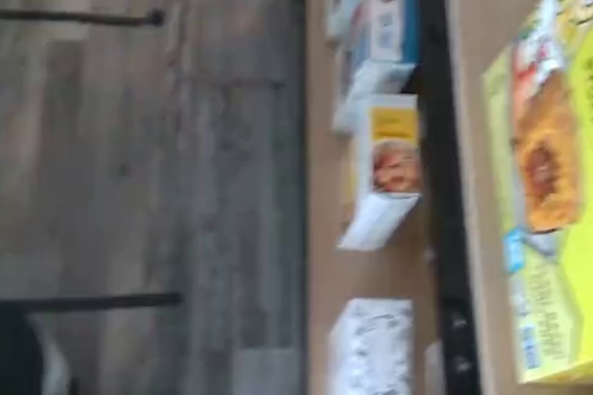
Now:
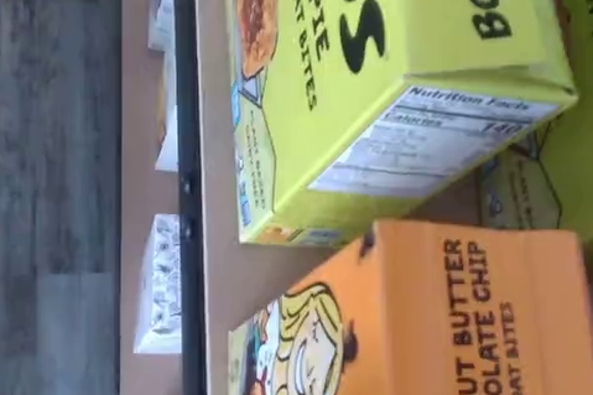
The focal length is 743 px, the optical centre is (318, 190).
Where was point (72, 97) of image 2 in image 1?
[262, 179]
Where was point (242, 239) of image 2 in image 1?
[521, 381]
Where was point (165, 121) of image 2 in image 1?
[355, 207]
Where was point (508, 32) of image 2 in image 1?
out of view
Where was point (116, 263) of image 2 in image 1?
[302, 338]
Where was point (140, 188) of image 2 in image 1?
[327, 268]
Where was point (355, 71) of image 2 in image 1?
out of view
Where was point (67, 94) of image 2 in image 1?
[257, 177]
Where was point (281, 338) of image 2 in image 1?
out of view
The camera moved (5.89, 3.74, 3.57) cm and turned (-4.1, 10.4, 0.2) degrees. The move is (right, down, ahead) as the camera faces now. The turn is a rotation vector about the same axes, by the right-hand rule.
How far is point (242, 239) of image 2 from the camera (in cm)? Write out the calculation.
In image 1: (521, 381)
Lens distortion: small
With the camera's turn undone = (521, 381) rotated by (4.1, -10.4, -0.2) degrees = (380, 320)
Disparity in x = 380 - 242 = 138 px
Pixels from centre = 380 - 318 = 62 px
Depth = (focal length · move right - pixels from centre · move ahead) / disparity = (743 · 5.89 - 62 · 3.57) / 138 = (4376.27 - 221.34) / 138 = 4154.93 / 138 = 30.1 cm
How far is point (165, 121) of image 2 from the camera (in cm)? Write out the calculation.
In image 1: (355, 207)
Lens distortion: small
With the camera's turn undone = (355, 207) rotated by (4.1, -10.4, -0.2) degrees = (219, 154)
Disparity in x = 219 - 165 = 54 px
Pixels from centre = 219 - 318 = -99 px
Depth = (focal length · move right - pixels from centre · move ahead) / disparity = (743 · 5.89 - (-99) · 3.57) / 54 = (4376.27 - (-353.43)) / 54 = 4729.7 / 54 = 87.6 cm
